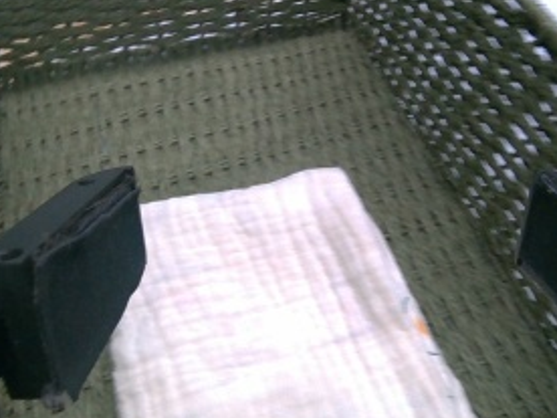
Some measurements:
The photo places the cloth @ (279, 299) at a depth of 206 millimetres.
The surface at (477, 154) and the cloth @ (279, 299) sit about 131 millimetres from each other.
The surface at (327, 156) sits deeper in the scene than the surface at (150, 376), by 90 millimetres.
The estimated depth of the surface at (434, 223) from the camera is 251 millimetres.
